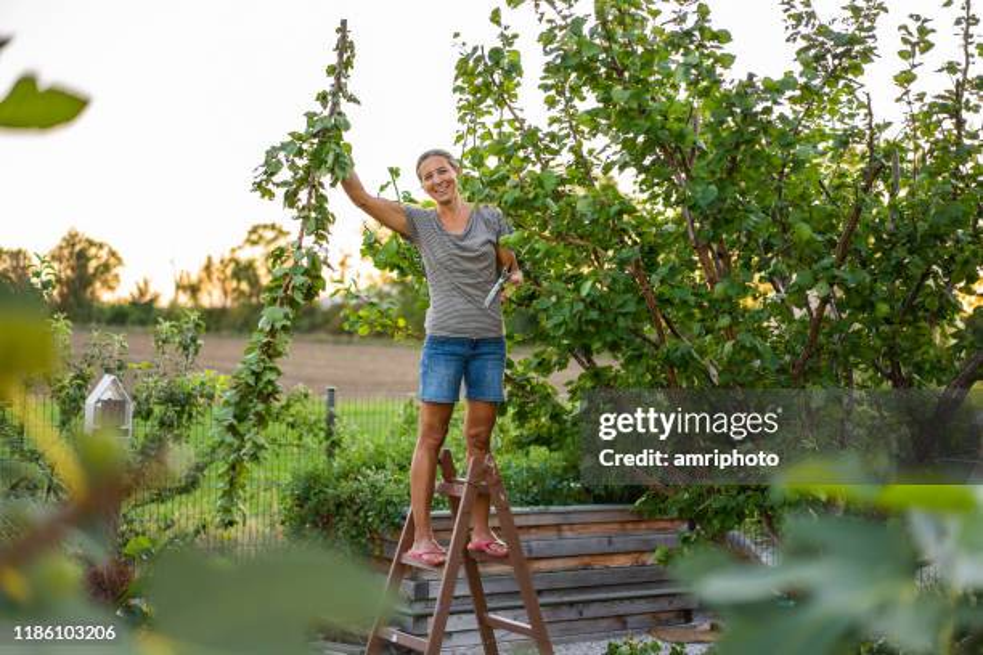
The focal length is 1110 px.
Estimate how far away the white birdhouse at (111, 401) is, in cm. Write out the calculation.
Endpoints: (108, 373), (108, 429)
Actual size: about 23.3 cm
Size in pixels = 429 - 373 = 56 px
Distance from the camera = focal length * actual size / size in pixels = 1110 * 23.3 / 56 = 461.8 cm
